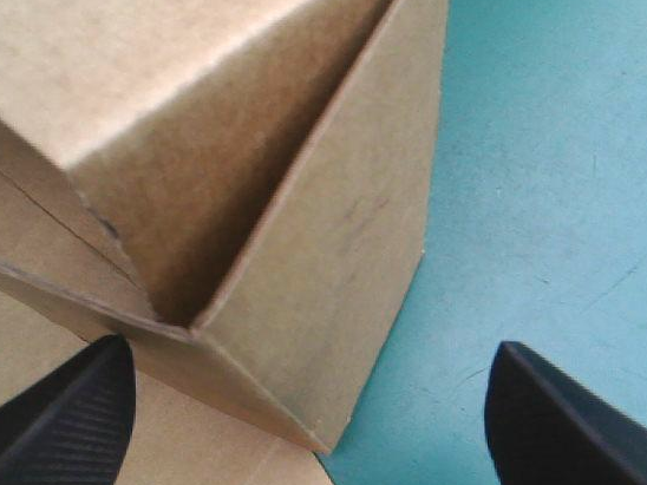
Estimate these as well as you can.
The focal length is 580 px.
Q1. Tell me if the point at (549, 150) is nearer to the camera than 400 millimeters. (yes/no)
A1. yes

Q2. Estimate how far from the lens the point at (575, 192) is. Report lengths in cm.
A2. 28.5 centimeters

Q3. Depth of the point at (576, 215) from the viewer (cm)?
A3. 28.1 centimeters

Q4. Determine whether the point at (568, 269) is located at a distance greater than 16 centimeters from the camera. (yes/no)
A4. yes

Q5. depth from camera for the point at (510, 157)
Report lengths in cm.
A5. 29.5 centimeters

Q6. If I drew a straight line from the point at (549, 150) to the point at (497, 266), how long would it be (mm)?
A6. 66 millimeters

